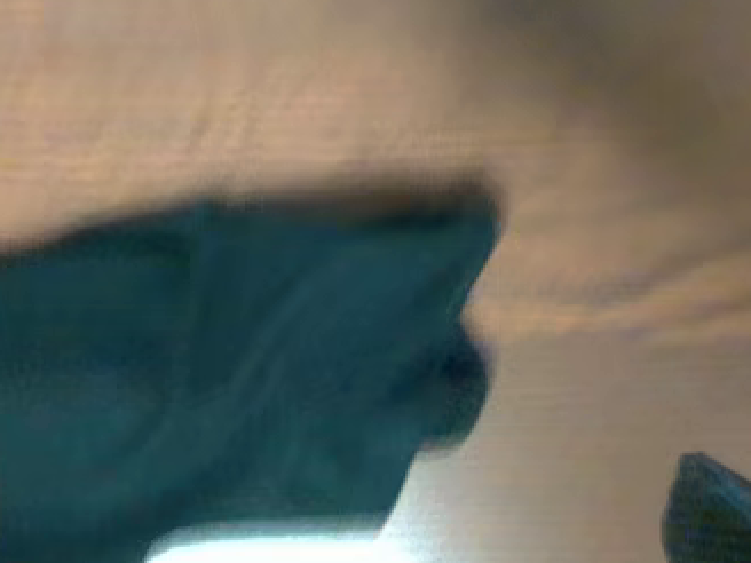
Question: Relative to the gripper, is the black fabric at x=202, y=367 on the left? Answer yes or no.
Answer: Yes.

Question: The black fabric at x=202, y=367: still ahead of the fingertips after they advance 300 mm in the direction they face? Answer yes or no.
Answer: No.

